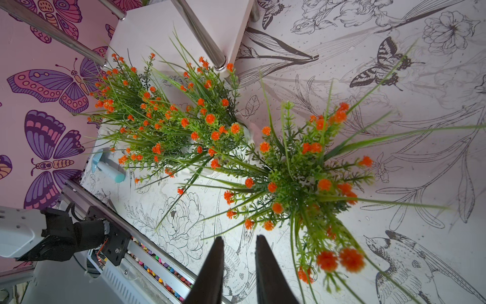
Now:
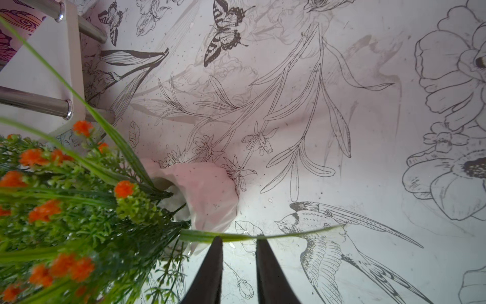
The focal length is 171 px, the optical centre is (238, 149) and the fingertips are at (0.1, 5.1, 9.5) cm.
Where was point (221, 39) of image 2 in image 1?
[377, 73]
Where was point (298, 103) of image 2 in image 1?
[432, 158]
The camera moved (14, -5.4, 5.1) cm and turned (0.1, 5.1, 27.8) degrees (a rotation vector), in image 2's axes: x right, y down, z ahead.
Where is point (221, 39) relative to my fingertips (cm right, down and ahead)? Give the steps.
Same point in image 1: (377, 73)
Lens distortion: small
With the camera's turn undone = (377, 73) rotated by (-0.1, -5.1, -27.8) degrees = (307, 28)
Disparity in x = 307 - 221 = 86 px
Pixels from centre = 307 - 238 = 69 px
Depth = (focal length · move right - pixels from centre · move ahead) / disparity = (171 · 14 - 69 · 5.1) / 86 = (2394 - 351.9) / 86 = 2042.1 / 86 = 23.7 cm
Right of the camera ≈ -2.3 cm
Down from the camera ≈ -14.2 cm
From the fingertips = (right, down, depth) - fingertips = (-2.3, -14.2, 23.7) - (0.1, 5.1, 9.5) = (-2.4, -19.3, 14.2) cm
Between the fingers? no
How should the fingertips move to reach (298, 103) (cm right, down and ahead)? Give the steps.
Same point in image 1: (432, 158)
Lens distortion: small
With the camera's turn undone = (432, 158) rotated by (-0.1, -5.1, -27.8) degrees = (385, 77)
Disparity in x = 385 - 298 = 87 px
Pixels from centre = 385 - 238 = 147 px
Depth = (focal length · move right - pixels from centre · move ahead) / disparity = (171 · 14 - 147 · 5.1) / 87 = (2394 - 749.7) / 87 = 1644.3 / 87 = 18.9 cm
Right of the camera ≈ 6.6 cm
Down from the camera ≈ -4.7 cm
From the fingertips = (right, down, depth) - fingertips = (6.6, -4.7, 18.9) - (0.1, 5.1, 9.5) = (6.5, -9.8, 9.4) cm
Between the fingers? no
